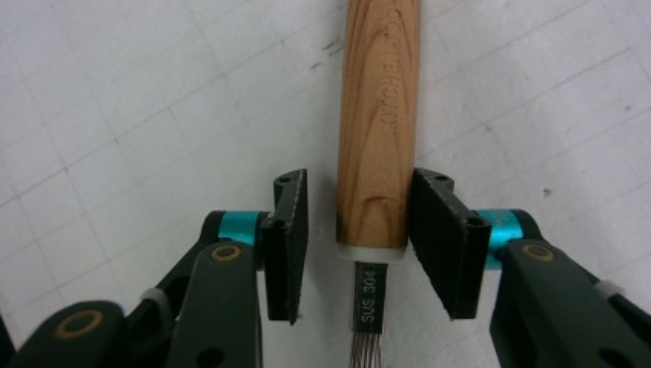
[request] Determine whether the surface at (455, 155) is located at a distance greater than 0.04 metres from the camera.
[reply] Yes.
[request] Report the depth value at the surface at (66, 266). Use m.
[reply] 0.121 metres.
[request] Estimate how far from the lens the surface at (145, 209) is. Use m.
[reply] 0.118 metres.
[request] Tell me the distance from the viewpoint to the surface at (59, 295). Use m.
[reply] 0.121 metres.
[request] Where along the depth axis is the surface at (208, 129), counting from the camera? Use m.
[reply] 0.115 metres.
